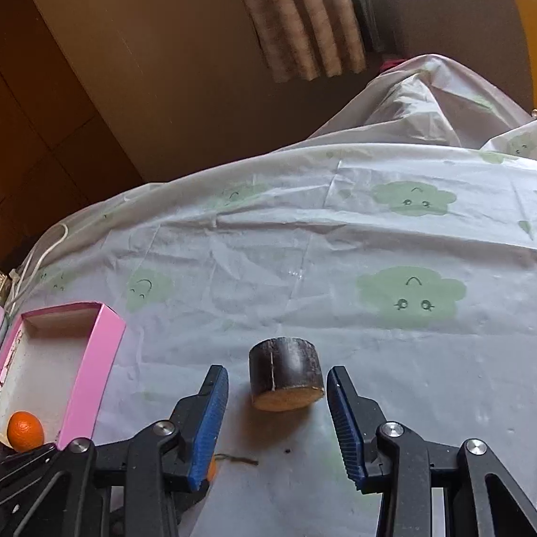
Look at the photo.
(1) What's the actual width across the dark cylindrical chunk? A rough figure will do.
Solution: About 3 centimetres.
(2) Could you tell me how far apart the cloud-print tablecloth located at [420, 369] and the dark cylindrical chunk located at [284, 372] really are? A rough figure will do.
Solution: About 7 centimetres.
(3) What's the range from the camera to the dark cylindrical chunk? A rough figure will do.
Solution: About 13 centimetres.
